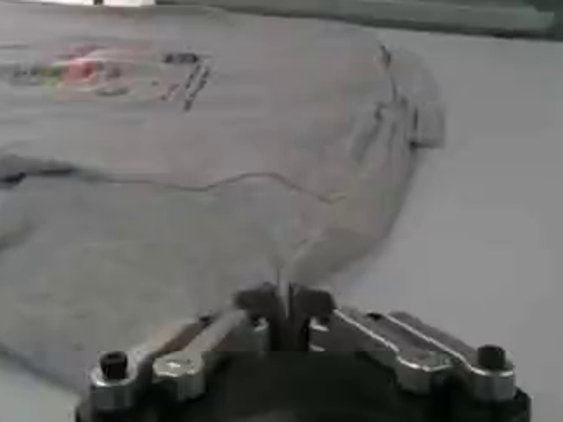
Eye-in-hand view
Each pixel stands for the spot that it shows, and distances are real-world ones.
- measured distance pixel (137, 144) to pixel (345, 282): 16.5 cm
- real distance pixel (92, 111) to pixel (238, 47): 20.4 cm
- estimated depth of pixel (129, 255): 25.0 cm
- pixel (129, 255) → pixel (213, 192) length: 6.4 cm
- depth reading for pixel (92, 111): 38.6 cm
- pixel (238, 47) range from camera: 54.7 cm
